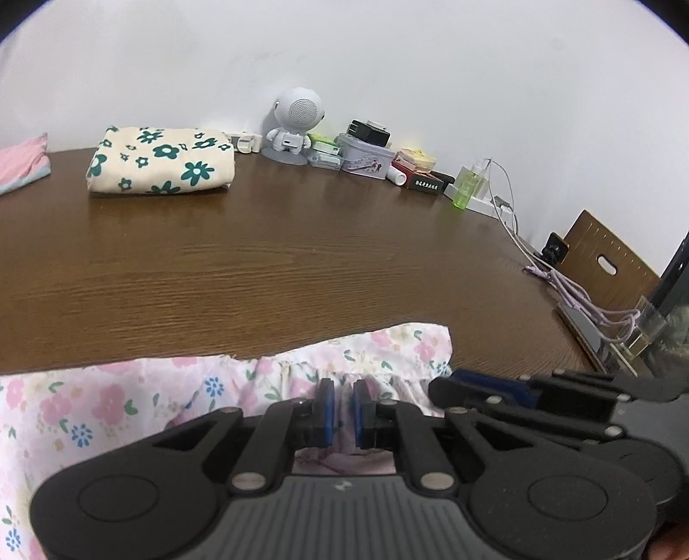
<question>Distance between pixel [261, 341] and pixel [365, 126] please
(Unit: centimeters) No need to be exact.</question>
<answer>Just about 51 cm.</answer>
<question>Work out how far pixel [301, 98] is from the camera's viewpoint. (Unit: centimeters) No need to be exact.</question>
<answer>Around 43 cm.</answer>
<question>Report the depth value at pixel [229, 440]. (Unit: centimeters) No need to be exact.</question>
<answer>Its depth is about 8 cm.</answer>
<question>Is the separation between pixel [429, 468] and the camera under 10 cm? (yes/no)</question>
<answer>Yes</answer>
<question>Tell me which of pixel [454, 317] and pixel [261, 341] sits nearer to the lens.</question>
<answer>Pixel [261, 341] is closest.</answer>
